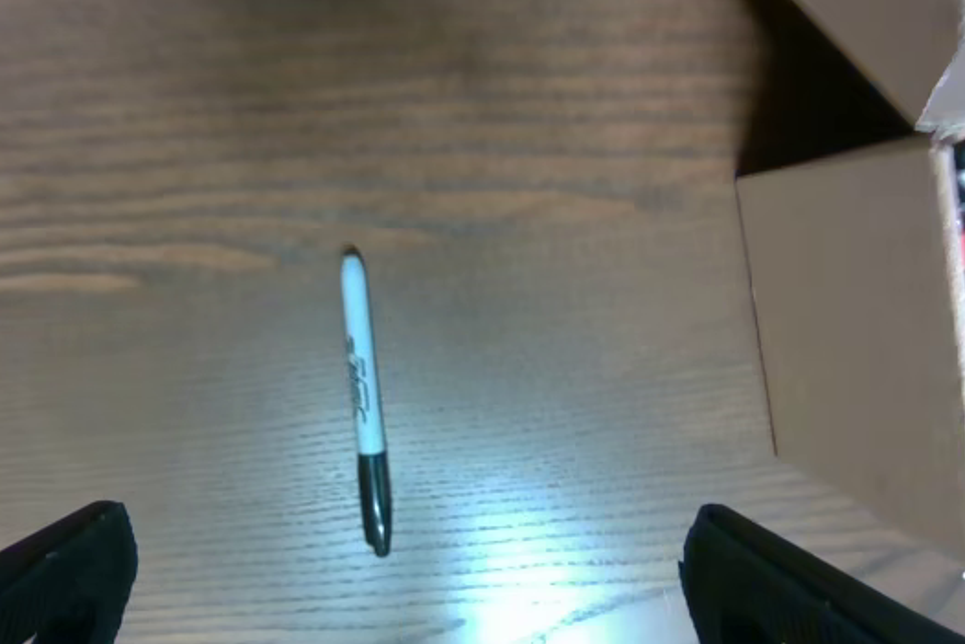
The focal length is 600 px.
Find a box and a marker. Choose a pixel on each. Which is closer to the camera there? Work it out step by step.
Box: pixel (850, 212), depth ≈ 20.0 cm
Marker: pixel (355, 293), depth ≈ 25.6 cm
Compare the depths: 20.0 < 25.6
Closer: box
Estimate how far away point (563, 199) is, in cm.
26.3
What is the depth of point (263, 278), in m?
0.26
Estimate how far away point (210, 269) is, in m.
0.26
